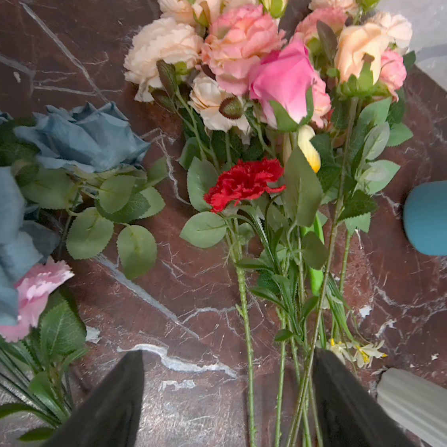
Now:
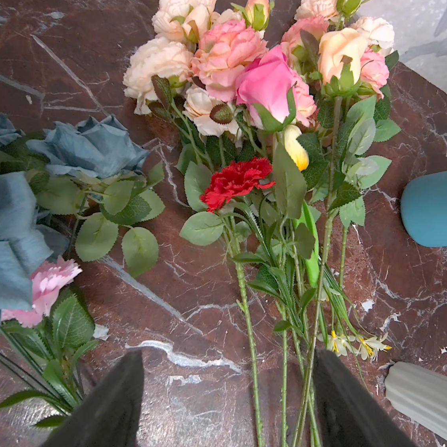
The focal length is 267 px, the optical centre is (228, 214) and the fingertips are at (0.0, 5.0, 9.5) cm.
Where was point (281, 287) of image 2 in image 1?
[283, 294]
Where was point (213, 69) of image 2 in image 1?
[225, 58]
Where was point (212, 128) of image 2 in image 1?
[220, 122]
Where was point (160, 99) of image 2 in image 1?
[165, 87]
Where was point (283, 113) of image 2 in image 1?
[300, 113]
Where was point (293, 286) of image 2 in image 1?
[296, 293]
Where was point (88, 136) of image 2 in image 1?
[85, 126]
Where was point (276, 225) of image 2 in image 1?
[283, 231]
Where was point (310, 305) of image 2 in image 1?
[312, 314]
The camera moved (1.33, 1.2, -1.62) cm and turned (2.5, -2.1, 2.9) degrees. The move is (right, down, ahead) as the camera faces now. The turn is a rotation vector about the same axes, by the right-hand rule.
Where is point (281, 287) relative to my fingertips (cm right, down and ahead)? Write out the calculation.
Match in image 1: (283, 294)
Lens distortion: small
Without the rotation = (283, 294) rotated by (-2.5, 2.1, -2.9) degrees = (299, 304)
Parallax in x = 299 - 281 = 18 px
Pixels from centre = 299 - 228 = 71 px
Depth = (focal length · move right - pixels from centre · move ahead) / parallax = (267 · 1.33 - 71 · (-1.62)) / 18 = (355.11 - (-115.02)) / 18 = 470.13 / 18 = 26.1 cm
Right of the camera ≈ 5.1 cm
Down from the camera ≈ 6.7 cm
From the fingertips = (right, down, depth) - fingertips = (5.1, 6.7, 26.1) - (0.0, 5.0, 9.5) = (5.1, 1.7, 16.6) cm
Between the fingers? no
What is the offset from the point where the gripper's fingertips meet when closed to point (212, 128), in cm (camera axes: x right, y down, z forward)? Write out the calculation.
Match in image 1: (220, 122)
Lens distortion: small
Without the rotation = (220, 122) rotated by (-2.5, 2.1, -2.9) degrees = (226, 135)
Parallax in x = 226 - 212 = 14 px
Pixels from centre = 226 - 228 = -2 px
Depth = (focal length · move right - pixels from centre · move ahead) / parallax = (267 · 1.33 - (-2) · (-1.62)) / 14 = (355.11 - 3.24) / 14 = 351.87 / 14 = 25.1 cm
Right of the camera ≈ -1.5 cm
Down from the camera ≈ -7.6 cm
From the fingertips = (right, down, depth) - fingertips = (-1.5, -7.6, 25.1) - (0.0, 5.0, 9.5) = (-1.5, -12.6, 15.6) cm
Between the fingers? no
